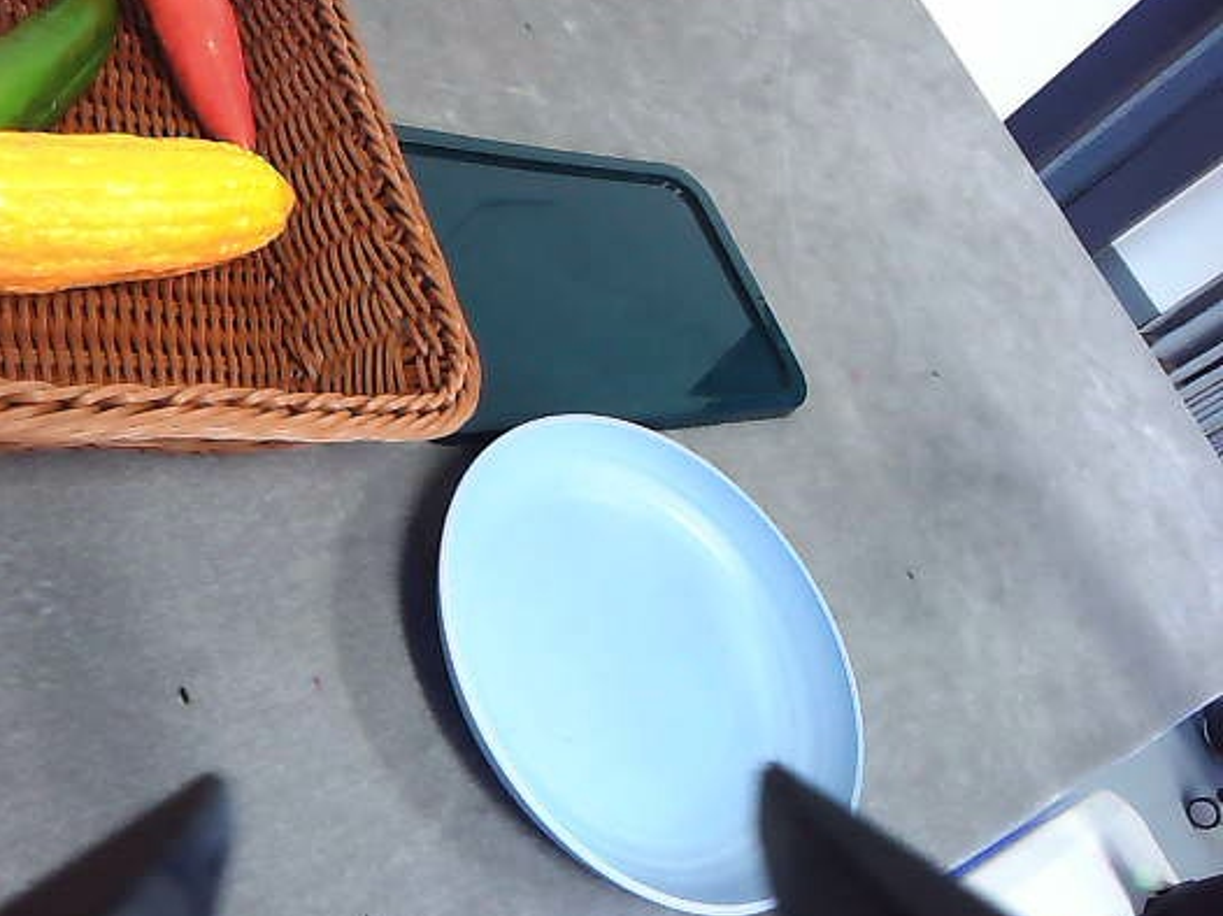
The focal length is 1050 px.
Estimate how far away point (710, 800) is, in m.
0.402
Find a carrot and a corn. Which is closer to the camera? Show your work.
Carrot: at (201, 52), depth ≈ 39.3 cm
Corn: at (77, 208), depth ≈ 30.8 cm
Compare the depths: 30.8 < 39.3
Answer: corn
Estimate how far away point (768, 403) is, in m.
0.550
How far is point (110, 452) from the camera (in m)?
0.340
